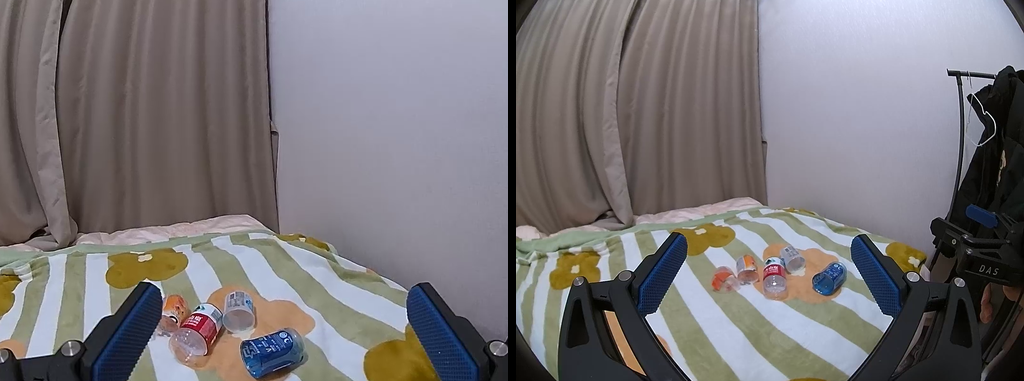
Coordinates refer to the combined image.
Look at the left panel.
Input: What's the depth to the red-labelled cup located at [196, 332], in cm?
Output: The distance from the camera to the red-labelled cup located at [196, 332] is 42.3cm.
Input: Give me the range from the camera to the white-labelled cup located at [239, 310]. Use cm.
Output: The white-labelled cup located at [239, 310] lies at roughly 49.1cm from the camera.
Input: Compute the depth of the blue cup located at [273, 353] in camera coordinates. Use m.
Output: The estimated depth of the blue cup located at [273, 353] from the camera is 0.375m.
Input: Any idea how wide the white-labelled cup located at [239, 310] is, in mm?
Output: To grasp the white-labelled cup located at [239, 310], the gripper must open about 57mm.
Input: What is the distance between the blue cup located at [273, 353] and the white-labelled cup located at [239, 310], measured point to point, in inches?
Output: Measured in 3D, the distance from the blue cup located at [273, 353] to the white-labelled cup located at [239, 310] is 5.3in.
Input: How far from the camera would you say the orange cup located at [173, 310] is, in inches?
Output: From the viewpoint of this photo, the orange cup located at [173, 310] is 19.1in away.
